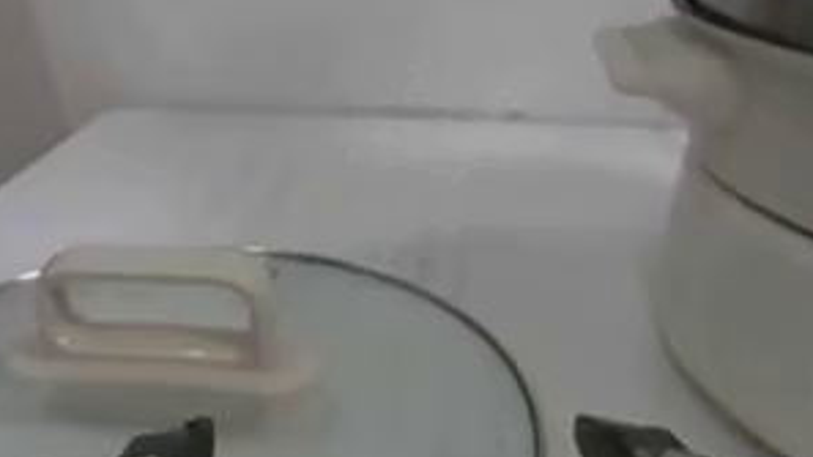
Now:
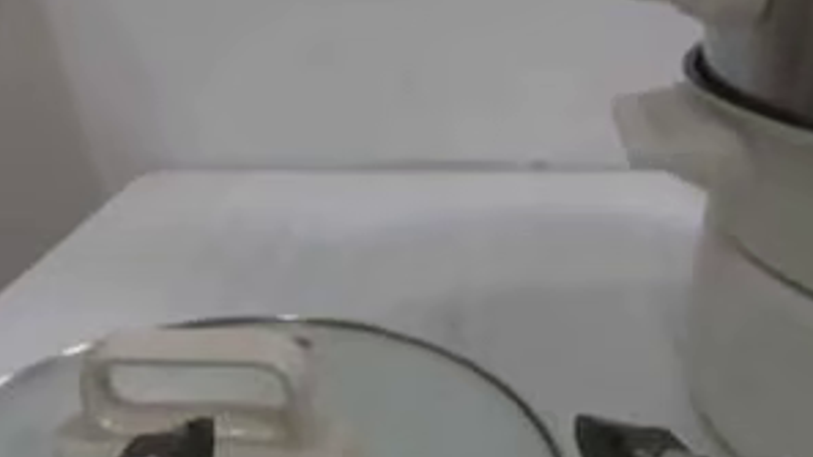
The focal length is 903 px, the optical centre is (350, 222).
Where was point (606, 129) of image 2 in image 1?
[587, 68]
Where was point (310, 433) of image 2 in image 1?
[273, 358]
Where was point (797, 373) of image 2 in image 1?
[773, 307]
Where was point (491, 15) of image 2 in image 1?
out of view
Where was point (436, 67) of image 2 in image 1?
[414, 9]
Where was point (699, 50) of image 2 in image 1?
out of view
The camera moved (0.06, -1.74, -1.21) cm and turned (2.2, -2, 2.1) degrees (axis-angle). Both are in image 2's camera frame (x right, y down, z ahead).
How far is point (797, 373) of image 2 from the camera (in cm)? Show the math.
In image 1: (773, 307)
Lens distortion: small
With the camera's turn undone = (773, 307) rotated by (-2.2, 2, -2.1) degrees = (817, 327)
Shift in y = 327 - 373 = -46 px
Pixels from centre = 327 - 222 = 105 px
Depth = (focal length · move down - pixels from centre · move ahead) / shift = (903 · (-1.74) - 105 · (-1.21)) / (-46) = (-1571.22 - (-127.05)) / (-46) = -1444.17 / (-46) = 31.4 cm
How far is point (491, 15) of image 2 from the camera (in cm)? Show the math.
In image 1: out of view, so can't triangulate
Depth by eye ≈ 68.8 cm
